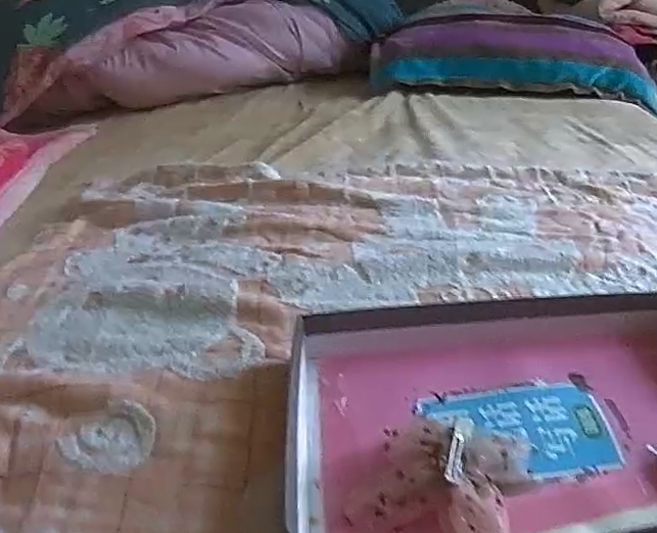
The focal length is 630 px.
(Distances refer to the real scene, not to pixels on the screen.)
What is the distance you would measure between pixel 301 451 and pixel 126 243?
1.330 ft

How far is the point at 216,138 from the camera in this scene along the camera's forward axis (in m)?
1.065

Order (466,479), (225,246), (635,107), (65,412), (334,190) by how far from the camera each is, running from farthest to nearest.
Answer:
(635,107)
(334,190)
(225,246)
(65,412)
(466,479)

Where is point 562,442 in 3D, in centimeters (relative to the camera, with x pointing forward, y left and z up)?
(36.5, -14.6, -11.0)

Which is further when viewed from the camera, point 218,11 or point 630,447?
point 218,11

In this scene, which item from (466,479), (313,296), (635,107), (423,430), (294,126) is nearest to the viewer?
(466,479)

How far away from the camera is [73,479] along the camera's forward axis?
37.7cm

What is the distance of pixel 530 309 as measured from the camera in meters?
0.466

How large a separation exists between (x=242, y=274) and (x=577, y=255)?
326 millimetres

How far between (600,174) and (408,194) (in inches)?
10.34

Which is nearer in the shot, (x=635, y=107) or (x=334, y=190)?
(x=334, y=190)

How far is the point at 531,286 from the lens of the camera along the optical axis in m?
0.551

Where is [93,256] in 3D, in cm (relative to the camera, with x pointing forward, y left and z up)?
(66.4, 26.1, 1.8)

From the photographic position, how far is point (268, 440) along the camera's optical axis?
0.395 meters

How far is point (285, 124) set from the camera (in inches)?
43.51

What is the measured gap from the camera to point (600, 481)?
0.336 metres

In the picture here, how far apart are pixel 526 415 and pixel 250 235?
372mm

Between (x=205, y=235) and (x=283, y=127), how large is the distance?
0.467m

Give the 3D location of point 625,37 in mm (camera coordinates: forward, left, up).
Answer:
(1493, -759, 654)

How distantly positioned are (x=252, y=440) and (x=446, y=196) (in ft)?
1.473

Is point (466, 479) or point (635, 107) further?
point (635, 107)

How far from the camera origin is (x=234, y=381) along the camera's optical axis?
0.454 meters

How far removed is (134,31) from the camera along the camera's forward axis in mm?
1231
